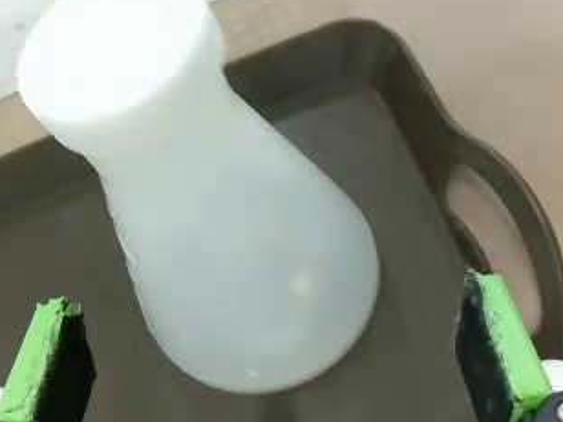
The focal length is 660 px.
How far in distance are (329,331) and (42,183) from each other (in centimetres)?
19.2

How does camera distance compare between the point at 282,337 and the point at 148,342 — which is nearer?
the point at 282,337

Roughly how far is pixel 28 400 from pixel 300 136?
25.2 cm

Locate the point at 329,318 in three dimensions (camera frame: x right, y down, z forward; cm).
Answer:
(1.8, 4.0, 24.4)

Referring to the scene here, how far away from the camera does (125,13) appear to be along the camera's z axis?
15.3cm

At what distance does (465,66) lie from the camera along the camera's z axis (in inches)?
13.63

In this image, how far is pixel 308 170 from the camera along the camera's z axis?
0.22 metres

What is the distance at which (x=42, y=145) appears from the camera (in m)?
0.34

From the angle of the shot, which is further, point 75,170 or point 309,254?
point 75,170

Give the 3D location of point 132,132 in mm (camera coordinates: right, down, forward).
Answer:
(-34, -18, 150)

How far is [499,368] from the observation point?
108mm

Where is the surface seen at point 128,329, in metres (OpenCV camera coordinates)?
(-0.073, 0.058, 0.312)

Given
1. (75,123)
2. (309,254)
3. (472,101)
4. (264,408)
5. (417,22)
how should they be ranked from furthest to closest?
(417,22), (472,101), (264,408), (309,254), (75,123)

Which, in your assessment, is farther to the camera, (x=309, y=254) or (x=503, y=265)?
(x=503, y=265)

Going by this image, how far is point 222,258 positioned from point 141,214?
0.03 meters

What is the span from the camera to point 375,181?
1.050 ft

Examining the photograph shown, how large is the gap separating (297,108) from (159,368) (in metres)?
0.15

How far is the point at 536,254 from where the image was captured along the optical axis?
0.832ft

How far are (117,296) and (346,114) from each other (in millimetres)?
149

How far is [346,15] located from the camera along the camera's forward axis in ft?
1.25

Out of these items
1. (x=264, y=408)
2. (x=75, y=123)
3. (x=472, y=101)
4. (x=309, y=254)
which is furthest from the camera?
(x=472, y=101)

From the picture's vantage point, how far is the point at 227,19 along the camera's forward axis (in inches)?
15.71

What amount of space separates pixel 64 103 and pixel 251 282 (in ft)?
0.29
